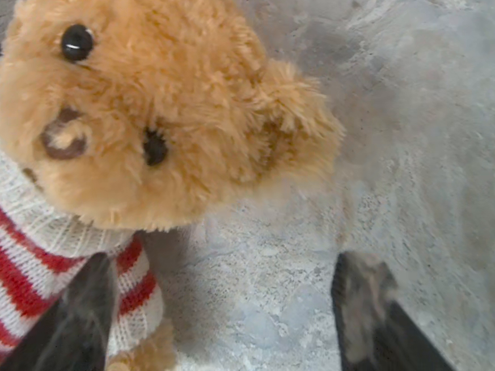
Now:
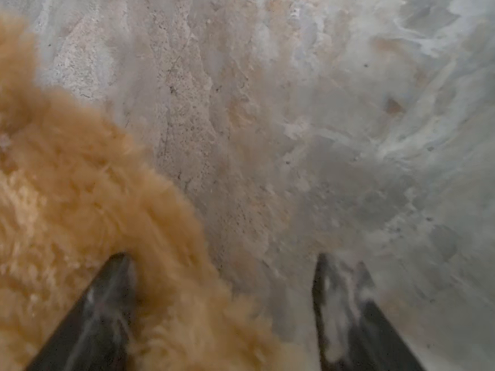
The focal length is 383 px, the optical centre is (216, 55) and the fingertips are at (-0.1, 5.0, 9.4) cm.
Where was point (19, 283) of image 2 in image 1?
[196, 24]
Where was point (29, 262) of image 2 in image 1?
[200, 14]
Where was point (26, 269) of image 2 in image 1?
[199, 18]
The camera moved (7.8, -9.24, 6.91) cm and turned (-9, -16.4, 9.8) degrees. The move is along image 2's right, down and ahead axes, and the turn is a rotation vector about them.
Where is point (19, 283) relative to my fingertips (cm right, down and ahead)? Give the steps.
Same point in image 1: (196, 24)
Lens distortion: small
Without the rotation = (196, 24) rotated by (9, 16.4, -9.8) degrees = (297, -45)
Disparity in y = -45 − 283 = -328 px
Pixels from centre = -45 − 55 = -100 px
Depth = (focal length × move down − pixels from centre × move ahead) ÷ disparity = (383 × (-9.24) − (-100) × 6.91) ÷ (-328) = (-3538.92 − (-691)) ÷ (-328) = -2847.92 ÷ (-328) = 8.7 cm
Right of the camera ≈ -4.4 cm
Down from the camera ≈ 4.8 cm
From the fingertips = (right, down, depth) − fingertips = (-4.4, 4.8, 8.7) − (-0.1, 5.0, 9.4) = (-4.3, -0.2, -0.7) cm
Between the fingers? maybe
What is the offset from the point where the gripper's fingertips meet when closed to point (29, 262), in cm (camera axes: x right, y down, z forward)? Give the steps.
Same point in image 1: (200, 14)
Lens distortion: small
Without the rotation = (200, 14) rotated by (9, 16.4, -9.8) degrees = (300, -57)
Disparity in y = -57 − 262 = -319 px
Pixels from centre = -57 − 55 = -112 px
Depth = (focal length × move down − pixels from centre × move ahead) ÷ disparity = (383 × (-9.24) − (-112) × 6.91) ÷ (-319) = (-3538.92 − (-773.92)) ÷ (-319) = -2765 ÷ (-319) = 8.7 cm
Right of the camera ≈ -4.2 cm
Down from the camera ≈ 4.3 cm
From the fingertips = (right, down, depth) − fingertips = (-4.2, 4.3, 8.7) − (-0.1, 5.0, 9.4) = (-4.1, -0.7, -0.7) cm
Between the fingers? maybe
